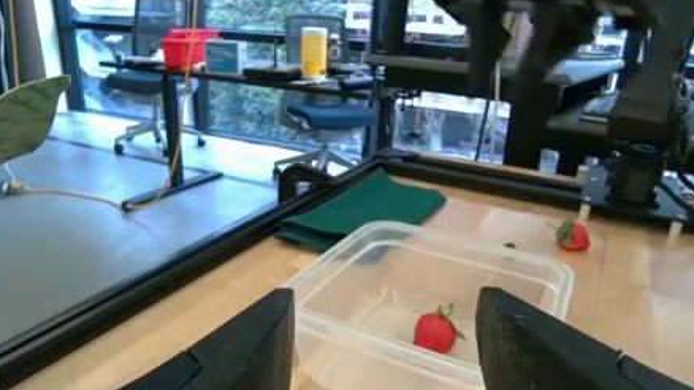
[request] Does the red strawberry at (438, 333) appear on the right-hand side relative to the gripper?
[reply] Yes.
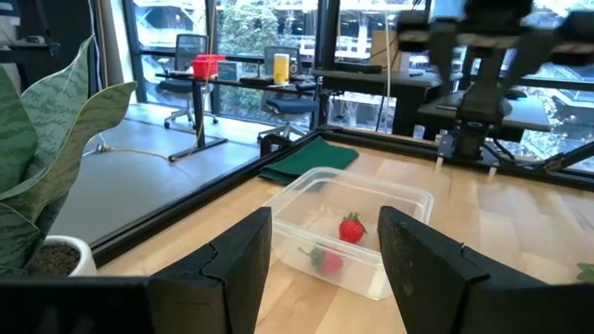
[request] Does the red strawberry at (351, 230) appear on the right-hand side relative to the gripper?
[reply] Yes.
